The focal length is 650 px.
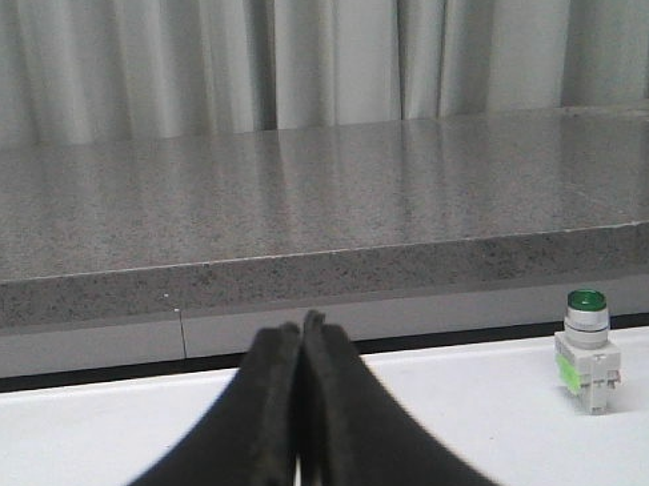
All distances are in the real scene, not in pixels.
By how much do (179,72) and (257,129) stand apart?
0.16 m

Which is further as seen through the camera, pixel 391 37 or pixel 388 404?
pixel 391 37

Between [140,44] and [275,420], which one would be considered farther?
[140,44]

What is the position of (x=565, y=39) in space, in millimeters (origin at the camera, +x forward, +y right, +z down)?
(1159, 422, -358)

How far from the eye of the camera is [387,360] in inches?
21.58

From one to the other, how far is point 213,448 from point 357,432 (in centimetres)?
1.8

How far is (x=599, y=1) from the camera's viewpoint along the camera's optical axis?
1.18 metres

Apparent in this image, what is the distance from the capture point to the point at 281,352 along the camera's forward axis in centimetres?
11.2

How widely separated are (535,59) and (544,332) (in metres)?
0.75

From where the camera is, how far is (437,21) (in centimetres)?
109.8

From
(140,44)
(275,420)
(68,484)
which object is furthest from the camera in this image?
(140,44)

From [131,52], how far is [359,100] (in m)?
0.40

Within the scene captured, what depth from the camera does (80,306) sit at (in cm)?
51.2

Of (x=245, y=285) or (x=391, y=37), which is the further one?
(x=391, y=37)

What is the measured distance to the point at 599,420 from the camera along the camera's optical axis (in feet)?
1.50

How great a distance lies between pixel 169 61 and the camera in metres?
1.08

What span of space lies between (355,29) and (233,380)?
1.06 metres

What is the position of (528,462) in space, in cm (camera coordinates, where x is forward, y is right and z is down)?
(42.1, 12.7, 13.7)

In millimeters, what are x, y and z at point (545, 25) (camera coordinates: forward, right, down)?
(1152, 386, -380)

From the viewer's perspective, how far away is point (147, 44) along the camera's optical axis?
107.2 centimetres

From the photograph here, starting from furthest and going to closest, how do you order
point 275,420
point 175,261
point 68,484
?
point 175,261 → point 68,484 → point 275,420

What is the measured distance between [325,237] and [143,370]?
0.19 meters

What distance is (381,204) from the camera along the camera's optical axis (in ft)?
2.12
